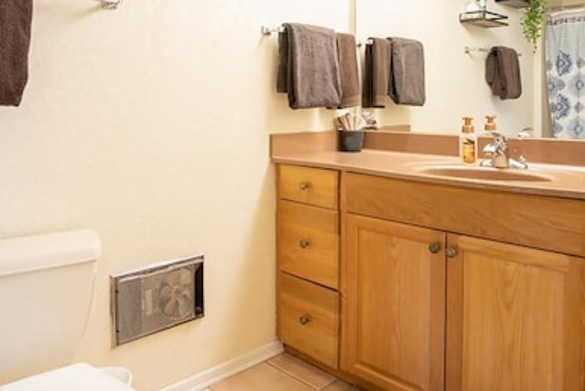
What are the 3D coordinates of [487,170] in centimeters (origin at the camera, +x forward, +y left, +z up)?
(199, -71, 9)

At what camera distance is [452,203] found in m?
1.67

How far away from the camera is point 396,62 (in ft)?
8.02

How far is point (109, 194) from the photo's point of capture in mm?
1780

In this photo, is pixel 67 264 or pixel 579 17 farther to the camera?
pixel 579 17

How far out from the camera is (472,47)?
223 cm

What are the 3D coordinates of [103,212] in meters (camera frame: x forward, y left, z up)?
(1.77, 0.62, -0.06)

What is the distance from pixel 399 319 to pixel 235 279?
26.8 inches

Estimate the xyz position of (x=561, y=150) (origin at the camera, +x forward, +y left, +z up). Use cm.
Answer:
(197, -97, 16)

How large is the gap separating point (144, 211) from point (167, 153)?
0.71 ft

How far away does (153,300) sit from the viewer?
194 centimetres

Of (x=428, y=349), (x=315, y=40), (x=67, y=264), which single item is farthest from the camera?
(x=315, y=40)

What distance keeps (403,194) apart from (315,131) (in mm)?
742

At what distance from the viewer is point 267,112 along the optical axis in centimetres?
222

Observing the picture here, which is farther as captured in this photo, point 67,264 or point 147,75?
point 147,75

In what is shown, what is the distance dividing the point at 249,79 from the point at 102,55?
62 cm

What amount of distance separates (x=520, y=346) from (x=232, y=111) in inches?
49.5

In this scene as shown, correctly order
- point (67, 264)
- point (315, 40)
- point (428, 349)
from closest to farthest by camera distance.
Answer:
point (67, 264) < point (428, 349) < point (315, 40)

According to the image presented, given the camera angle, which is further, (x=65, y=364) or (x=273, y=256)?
(x=273, y=256)

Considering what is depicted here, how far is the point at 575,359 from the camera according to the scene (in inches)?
58.2

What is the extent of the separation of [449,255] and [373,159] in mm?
599

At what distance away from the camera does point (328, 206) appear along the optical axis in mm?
2076

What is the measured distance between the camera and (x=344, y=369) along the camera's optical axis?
6.87ft
